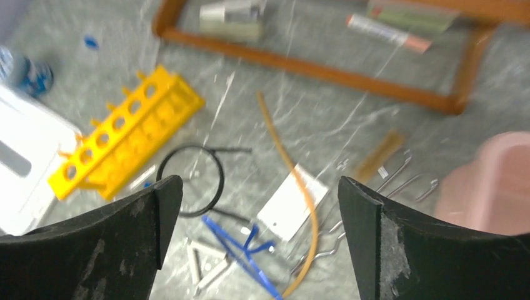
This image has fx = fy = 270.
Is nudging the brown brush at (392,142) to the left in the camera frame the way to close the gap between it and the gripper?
yes
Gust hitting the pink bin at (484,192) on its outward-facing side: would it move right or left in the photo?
left
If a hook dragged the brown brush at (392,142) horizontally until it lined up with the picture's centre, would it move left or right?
left
